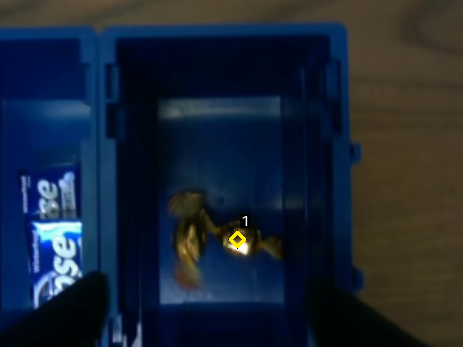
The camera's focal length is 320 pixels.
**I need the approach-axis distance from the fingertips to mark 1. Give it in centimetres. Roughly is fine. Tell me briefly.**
About 8 cm.

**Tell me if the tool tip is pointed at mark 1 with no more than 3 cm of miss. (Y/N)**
N

